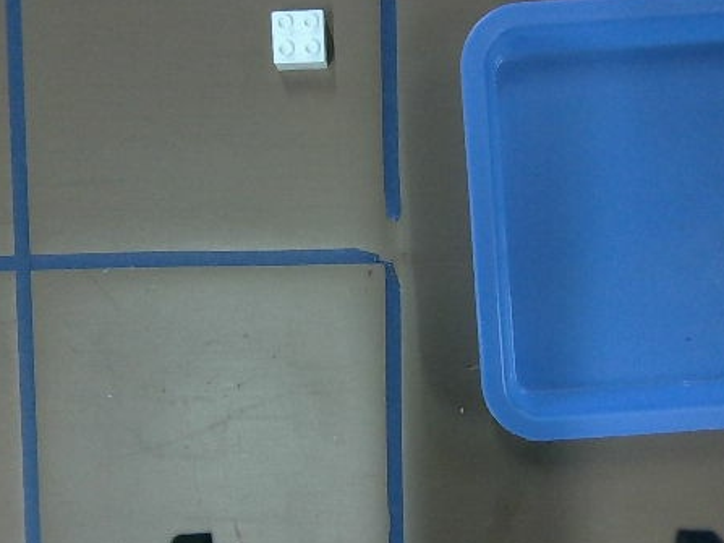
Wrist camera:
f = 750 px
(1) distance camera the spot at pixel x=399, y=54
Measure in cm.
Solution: Looks like 48.3 cm.
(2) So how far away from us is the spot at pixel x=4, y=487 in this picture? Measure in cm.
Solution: It's roughly 50.7 cm from the lens.
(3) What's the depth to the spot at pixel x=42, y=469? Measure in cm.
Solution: The camera is 50.5 cm from the spot at pixel x=42, y=469.
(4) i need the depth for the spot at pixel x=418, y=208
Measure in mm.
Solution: Roughly 486 mm.
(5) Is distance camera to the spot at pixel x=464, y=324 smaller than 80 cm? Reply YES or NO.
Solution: YES.
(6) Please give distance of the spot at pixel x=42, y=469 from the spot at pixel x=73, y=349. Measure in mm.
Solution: About 83 mm, straight-line.
